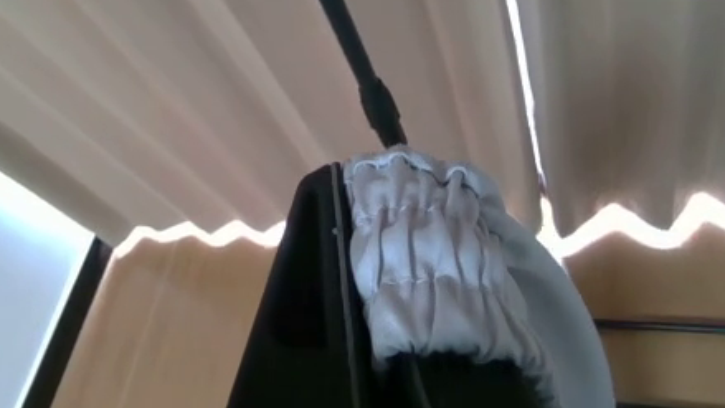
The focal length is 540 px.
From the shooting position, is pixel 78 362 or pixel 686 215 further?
pixel 78 362

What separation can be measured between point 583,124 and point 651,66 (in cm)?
14.4

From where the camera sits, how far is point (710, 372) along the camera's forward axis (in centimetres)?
104.2

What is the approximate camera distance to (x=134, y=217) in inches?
61.99

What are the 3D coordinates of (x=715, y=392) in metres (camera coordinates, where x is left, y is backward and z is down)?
(-0.633, -1.026, 0.340)

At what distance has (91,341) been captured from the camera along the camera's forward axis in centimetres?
158.9

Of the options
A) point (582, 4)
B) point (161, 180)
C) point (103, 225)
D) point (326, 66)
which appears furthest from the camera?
point (103, 225)

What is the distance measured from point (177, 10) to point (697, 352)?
1118 mm

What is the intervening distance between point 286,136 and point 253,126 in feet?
0.230

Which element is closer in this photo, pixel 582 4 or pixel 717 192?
pixel 582 4

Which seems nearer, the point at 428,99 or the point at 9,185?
the point at 428,99

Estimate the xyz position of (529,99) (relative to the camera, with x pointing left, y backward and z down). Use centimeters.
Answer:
(-26.3, -89.3, -16.7)

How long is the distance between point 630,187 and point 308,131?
62.0cm

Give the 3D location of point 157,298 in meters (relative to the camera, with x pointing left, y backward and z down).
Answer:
(0.625, -1.571, 0.285)

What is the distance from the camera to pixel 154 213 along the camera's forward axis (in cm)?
153.5

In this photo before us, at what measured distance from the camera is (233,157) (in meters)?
1.204

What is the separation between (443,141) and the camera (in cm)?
102.1

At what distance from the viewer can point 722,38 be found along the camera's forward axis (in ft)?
2.465

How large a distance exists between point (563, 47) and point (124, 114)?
2.819 feet

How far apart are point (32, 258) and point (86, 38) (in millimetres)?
892

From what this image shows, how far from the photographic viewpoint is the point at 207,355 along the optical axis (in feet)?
4.669

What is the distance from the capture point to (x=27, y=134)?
125.4 cm

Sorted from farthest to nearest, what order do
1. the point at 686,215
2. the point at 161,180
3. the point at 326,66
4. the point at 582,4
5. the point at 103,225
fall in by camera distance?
the point at 103,225 → the point at 161,180 → the point at 686,215 → the point at 326,66 → the point at 582,4
